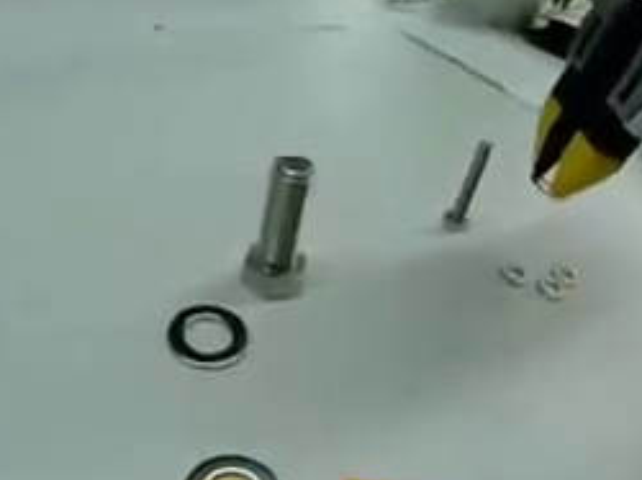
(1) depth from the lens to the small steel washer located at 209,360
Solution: 230 mm
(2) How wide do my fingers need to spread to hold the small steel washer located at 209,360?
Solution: 36 mm
